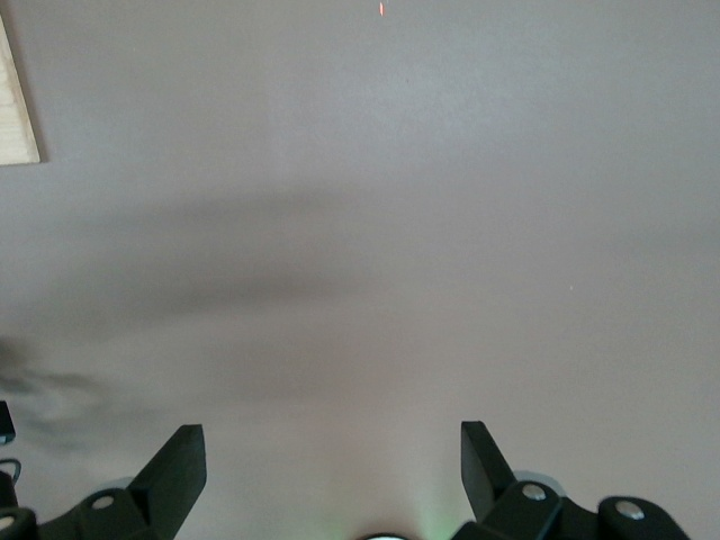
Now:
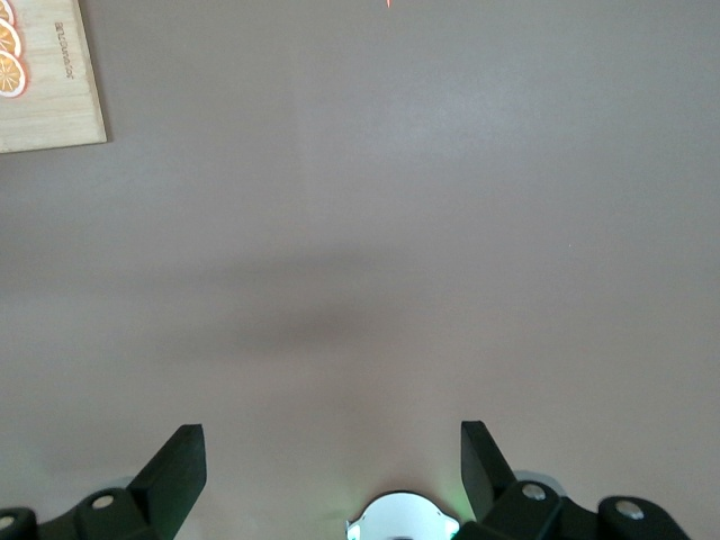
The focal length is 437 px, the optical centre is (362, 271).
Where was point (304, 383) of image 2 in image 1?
[280, 427]
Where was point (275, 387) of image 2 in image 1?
[248, 432]
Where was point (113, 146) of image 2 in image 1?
[48, 168]
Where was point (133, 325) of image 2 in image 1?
[84, 369]
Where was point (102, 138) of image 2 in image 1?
[35, 159]
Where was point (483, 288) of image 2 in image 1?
[476, 330]
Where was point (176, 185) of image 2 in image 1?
[128, 214]
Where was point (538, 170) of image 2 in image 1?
[541, 206]
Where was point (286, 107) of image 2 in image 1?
[258, 128]
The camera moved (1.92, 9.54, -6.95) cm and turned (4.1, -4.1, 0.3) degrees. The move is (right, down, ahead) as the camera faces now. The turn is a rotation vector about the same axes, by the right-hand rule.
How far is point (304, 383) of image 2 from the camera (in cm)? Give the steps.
Same point in image 1: (280, 427)
Lens distortion: small
Without the rotation = (280, 427) rotated by (-4.1, 4.1, -0.3) degrees = (311, 462)
Disparity in y = 462 − 383 = 79 px
Pixels from centre = 462 − 271 = 191 px
Depth = (focal length × move down − pixels from centre × move ahead) / disparity = (437 × 9.54 − 191 × (-6.95)) / 79 = (4168.98 − (-1327.45)) / 79 = 5496.43 / 79 = 69.6 cm
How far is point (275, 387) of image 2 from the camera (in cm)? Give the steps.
Same point in image 1: (248, 432)
Lens distortion: small
Without the rotation = (248, 432) rotated by (-4.1, 4.1, -0.3) degrees = (279, 466)
Disparity in y = 466 − 387 = 79 px
Pixels from centre = 466 − 271 = 195 px
Depth = (focal length × move down − pixels from centre × move ahead) / disparity = (437 × 9.54 − 195 × (-6.95)) / 79 = (4168.98 − (-1355.25)) / 79 = 5524.23 / 79 = 69.9 cm
